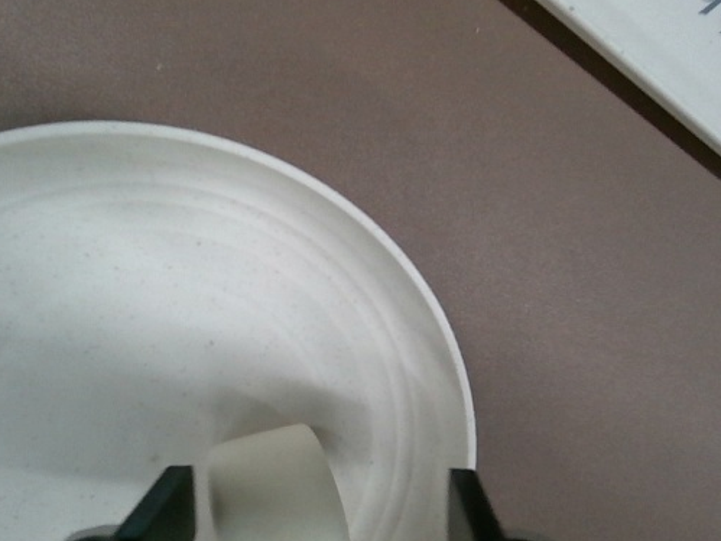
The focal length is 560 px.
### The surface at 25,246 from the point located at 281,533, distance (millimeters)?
104

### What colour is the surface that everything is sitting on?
The surface is brown.

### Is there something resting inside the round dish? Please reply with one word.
Yes

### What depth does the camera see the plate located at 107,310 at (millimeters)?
160

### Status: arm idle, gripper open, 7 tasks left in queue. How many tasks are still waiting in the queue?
There are 7 tasks left in the queue.

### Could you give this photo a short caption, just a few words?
Pale object on a round dish

